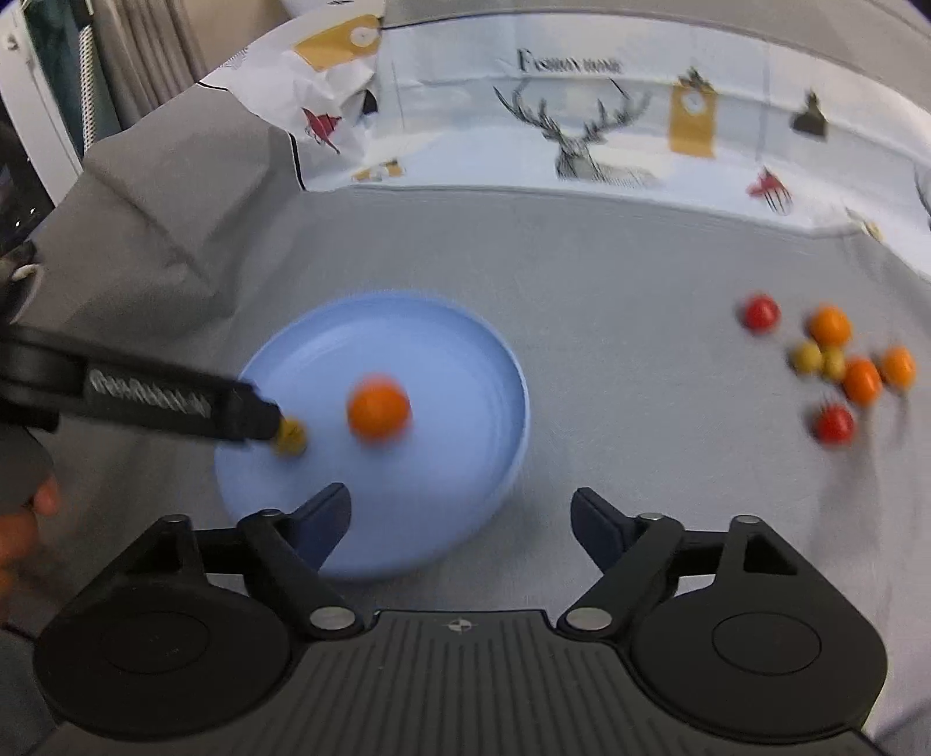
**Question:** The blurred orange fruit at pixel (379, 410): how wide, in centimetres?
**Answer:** 4 centimetres

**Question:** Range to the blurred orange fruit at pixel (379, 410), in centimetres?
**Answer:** 24 centimetres

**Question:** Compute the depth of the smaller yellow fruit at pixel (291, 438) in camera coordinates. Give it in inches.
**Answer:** 10 inches

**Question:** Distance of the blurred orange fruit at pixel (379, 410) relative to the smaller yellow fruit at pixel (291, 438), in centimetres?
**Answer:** 6 centimetres

